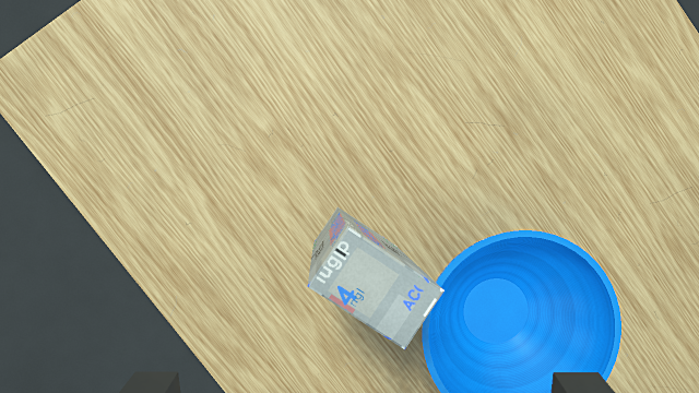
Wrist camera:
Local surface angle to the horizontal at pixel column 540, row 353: 43 degrees
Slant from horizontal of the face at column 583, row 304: 54 degrees
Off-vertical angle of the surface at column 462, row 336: 51 degrees
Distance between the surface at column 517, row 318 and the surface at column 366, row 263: 151 millimeters
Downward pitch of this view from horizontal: 86 degrees
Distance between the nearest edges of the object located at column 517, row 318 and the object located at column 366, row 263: 19 millimeters
